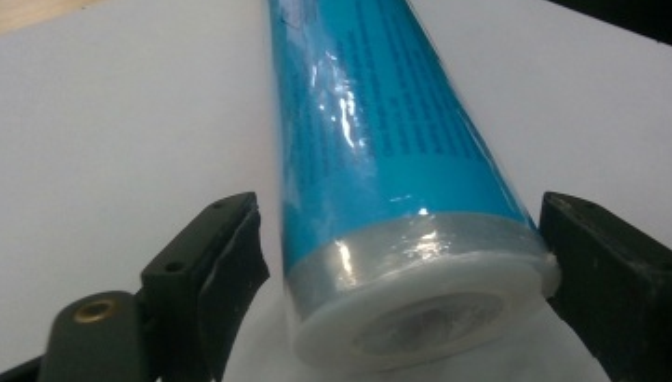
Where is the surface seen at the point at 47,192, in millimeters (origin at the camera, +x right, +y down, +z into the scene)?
(-104, 1, 151)

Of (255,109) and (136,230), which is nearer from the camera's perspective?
(136,230)

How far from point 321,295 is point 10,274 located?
0.374 feet

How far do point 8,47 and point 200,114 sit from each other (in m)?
0.12

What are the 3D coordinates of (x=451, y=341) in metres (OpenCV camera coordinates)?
(0.028, 0.037, 0.097)

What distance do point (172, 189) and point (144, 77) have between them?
0.242ft

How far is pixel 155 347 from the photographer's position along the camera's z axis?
0.07 metres

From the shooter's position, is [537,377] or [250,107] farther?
[250,107]

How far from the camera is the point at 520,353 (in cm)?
11.0

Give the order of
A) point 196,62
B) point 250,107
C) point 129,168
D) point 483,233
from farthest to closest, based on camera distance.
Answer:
point 196,62 → point 250,107 → point 129,168 → point 483,233

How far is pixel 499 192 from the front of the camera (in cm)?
7.7

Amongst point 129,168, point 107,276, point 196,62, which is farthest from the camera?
point 196,62

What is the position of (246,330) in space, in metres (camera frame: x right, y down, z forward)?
(-0.025, 0.040, 0.117)

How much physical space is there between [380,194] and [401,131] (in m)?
0.02

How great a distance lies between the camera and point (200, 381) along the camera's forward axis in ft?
0.23

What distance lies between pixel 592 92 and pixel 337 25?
5.56 inches

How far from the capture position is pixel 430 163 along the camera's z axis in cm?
8.0

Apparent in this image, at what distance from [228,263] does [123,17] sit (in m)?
0.21

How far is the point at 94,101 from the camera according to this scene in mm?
183

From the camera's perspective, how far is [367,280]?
6.9cm

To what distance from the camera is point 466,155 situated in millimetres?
82

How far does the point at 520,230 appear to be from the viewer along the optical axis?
2.76 inches
